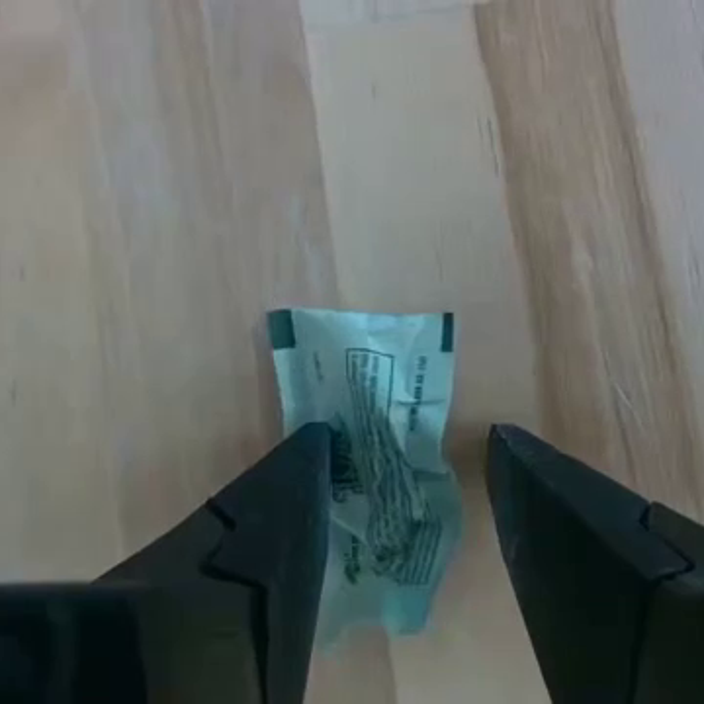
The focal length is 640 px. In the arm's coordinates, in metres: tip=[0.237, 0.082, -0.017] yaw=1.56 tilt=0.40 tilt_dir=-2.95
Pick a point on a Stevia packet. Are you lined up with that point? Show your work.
Stevia packet: pixel (378, 460)
Where the gripper would land: (425, 455)
Gap right in the picture ~ -0.007 m
Gap up in the picture ~ 0.000 m
Picture right, in the arm's axes = (cos(yaw), sin(yaw)) = (cos(1.56), sin(1.56)) = (0.011, 1.000)
Picture up, in the arm's axes = (-sin(yaw), cos(yaw)) = (-1.000, 0.011)
Move = gap right * picture right + gap up * picture up = -0.007 * (0.011, 1.000) + 0.000 * (-1.000, 0.011) = (0.000, -0.007) m
Target = tip + move = (0.237, 0.082) + (0.000, -0.007) = (0.237, 0.075) m
Distance to move = sqrt(0.000**2 + (-0.007)**2) = 0.007 m
Lined up (within 0.02 m)? 0.007 < 0.02, so yes
